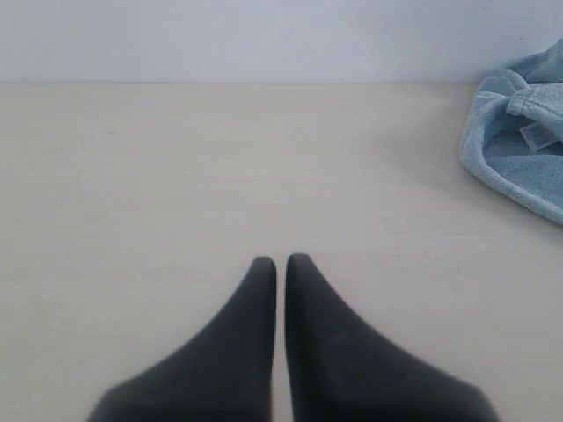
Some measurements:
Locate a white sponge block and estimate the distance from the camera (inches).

Can't see any white sponge block

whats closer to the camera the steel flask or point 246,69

Not in the image

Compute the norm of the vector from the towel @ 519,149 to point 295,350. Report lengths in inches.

17.9

